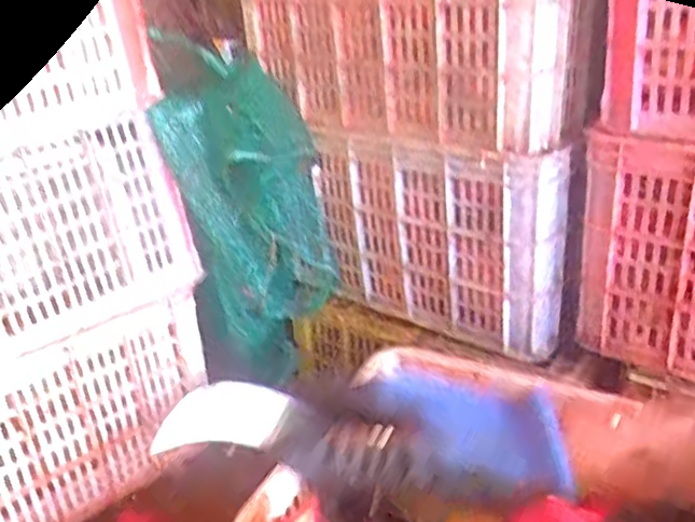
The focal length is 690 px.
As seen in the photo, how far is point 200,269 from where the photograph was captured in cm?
111.6

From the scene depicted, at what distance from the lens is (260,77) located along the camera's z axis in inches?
41.14

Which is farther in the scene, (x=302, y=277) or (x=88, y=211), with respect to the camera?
(x=302, y=277)

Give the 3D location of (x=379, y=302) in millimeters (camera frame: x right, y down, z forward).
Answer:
(51, 66, 1092)

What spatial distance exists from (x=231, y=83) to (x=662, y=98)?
60.6 centimetres

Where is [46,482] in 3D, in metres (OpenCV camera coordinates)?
(-0.435, 0.320, 0.993)

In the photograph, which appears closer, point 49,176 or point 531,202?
point 531,202

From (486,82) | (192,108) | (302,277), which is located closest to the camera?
(486,82)

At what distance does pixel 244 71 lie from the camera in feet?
3.434

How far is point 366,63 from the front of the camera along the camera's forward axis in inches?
35.85

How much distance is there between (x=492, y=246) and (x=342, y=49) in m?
0.336

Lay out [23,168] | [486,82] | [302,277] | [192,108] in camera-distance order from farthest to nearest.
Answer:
[302,277] > [192,108] > [23,168] > [486,82]

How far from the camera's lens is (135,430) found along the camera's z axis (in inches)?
42.12

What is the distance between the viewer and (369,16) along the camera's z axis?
87.2 cm

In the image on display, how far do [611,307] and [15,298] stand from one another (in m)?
0.775

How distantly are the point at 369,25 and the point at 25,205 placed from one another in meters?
0.504

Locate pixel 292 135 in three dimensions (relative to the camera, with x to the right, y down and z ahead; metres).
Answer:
(-0.084, -0.191, 1.044)

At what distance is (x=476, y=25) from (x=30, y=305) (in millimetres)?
680

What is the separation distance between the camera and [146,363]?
1.064m

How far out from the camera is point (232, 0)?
103.1 centimetres

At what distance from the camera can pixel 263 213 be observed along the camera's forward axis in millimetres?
1025

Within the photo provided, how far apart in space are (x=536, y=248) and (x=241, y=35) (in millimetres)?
544

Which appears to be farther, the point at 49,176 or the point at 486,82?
the point at 49,176
